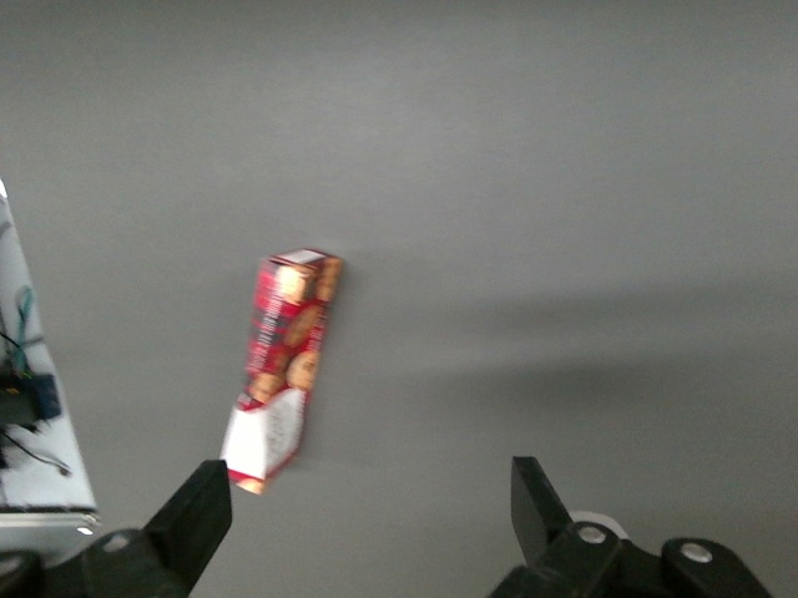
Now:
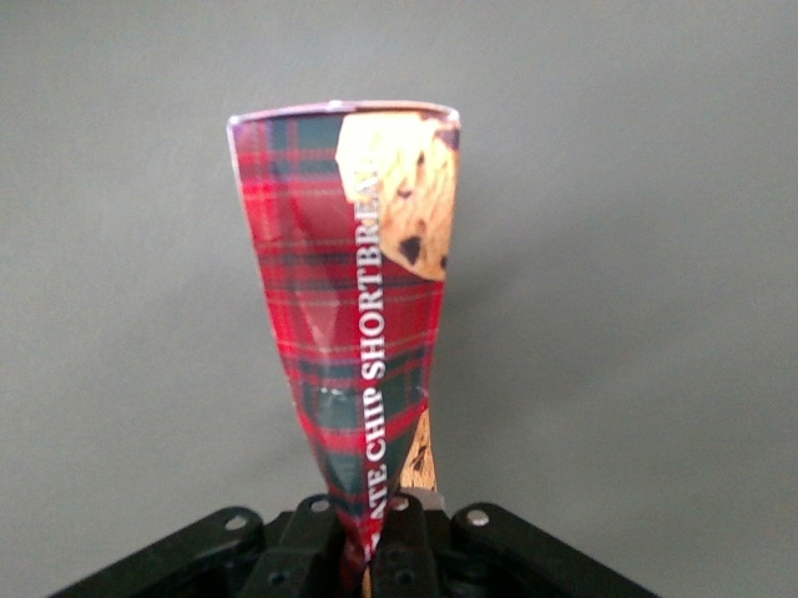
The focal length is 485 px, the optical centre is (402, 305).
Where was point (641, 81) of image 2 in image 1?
[523, 188]
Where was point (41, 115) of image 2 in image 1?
[209, 116]
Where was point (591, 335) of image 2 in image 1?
[459, 324]
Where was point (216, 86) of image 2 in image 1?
[295, 126]
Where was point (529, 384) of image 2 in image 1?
[416, 340]
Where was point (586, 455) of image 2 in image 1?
[439, 395]
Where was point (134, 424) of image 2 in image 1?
[201, 287]
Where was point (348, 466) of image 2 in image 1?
moved
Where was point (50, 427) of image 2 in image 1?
[160, 274]
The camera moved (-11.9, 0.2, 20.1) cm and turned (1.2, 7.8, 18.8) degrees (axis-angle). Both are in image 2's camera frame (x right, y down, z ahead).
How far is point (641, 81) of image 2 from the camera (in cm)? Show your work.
Same point in image 1: (523, 188)
Lens distortion: small
Corrected for the turn = (523, 188) rotated by (-1.2, -7.8, -18.8) degrees = (414, 179)
Parallax in x = 414 - 641 = -227 px
Pixels from centre = 414 - 402 = 12 px
Depth = (focal length * move right - pixels from centre * move ahead) / parallax = (485 * (-11.9) - 12 * 20.1) / (-227) = (-5771.5 - 241.2) / (-227) = -6012.7 / (-227) = 26.5 cm
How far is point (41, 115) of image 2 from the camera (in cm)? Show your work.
Same point in image 1: (209, 116)
Lens distortion: small
Corrected for the turn = (209, 116) rotated by (-1.2, -7.8, -18.8) degrees = (76, 202)
Parallax in y = 202 - 115 = 87 px
Pixels from centre = 202 - 305 = -103 px
Depth = (focal length * move down - pixels from centre * move ahead) / parallax = (485 * 0.2 - (-103) * 20.1) / 87 = (97 - (-2070.3)) / 87 = 2167.3 / 87 = 24.9 cm
